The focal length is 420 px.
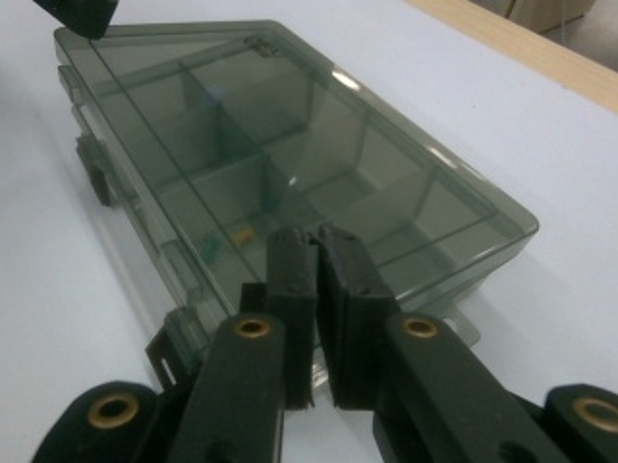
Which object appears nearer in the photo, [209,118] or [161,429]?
[161,429]

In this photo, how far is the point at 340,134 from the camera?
0.233 meters

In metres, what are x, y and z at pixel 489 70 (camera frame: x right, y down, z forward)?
(0.135, -0.122, 0.329)

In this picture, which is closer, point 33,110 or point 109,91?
point 109,91

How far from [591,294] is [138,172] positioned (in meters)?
0.215

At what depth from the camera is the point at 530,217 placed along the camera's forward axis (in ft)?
0.588

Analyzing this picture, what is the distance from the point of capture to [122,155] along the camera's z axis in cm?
16.9

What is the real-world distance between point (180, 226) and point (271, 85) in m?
0.124

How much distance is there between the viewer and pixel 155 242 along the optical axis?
0.523 ft

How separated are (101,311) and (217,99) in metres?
0.126

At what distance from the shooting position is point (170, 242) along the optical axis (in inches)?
5.74

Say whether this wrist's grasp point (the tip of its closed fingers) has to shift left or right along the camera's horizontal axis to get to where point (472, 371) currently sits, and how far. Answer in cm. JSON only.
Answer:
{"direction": "right", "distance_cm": 2.4}

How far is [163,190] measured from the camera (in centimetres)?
16.2

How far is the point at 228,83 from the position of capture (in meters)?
0.236

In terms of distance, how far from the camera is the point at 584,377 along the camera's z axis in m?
0.186

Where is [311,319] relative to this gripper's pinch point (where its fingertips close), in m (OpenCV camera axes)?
(0.002, 0.009, -0.038)

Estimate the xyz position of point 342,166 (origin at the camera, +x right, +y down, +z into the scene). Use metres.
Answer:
(0.018, -0.036, 0.239)

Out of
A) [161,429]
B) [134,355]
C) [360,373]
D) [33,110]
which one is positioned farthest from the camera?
[33,110]

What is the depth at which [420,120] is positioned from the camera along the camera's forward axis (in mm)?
286

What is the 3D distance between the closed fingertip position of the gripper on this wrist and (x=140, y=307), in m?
0.109

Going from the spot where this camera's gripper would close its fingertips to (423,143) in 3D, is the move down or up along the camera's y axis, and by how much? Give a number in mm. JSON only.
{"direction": "up", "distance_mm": 49}

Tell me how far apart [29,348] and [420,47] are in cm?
33.8

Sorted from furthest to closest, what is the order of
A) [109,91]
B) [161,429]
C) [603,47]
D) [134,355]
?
1. [603,47]
2. [109,91]
3. [134,355]
4. [161,429]

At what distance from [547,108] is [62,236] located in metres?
0.318

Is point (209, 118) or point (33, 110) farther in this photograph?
point (33, 110)

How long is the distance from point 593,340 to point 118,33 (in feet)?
0.892

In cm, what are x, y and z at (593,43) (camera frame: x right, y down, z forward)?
(107.9, -71.8, 169.4)
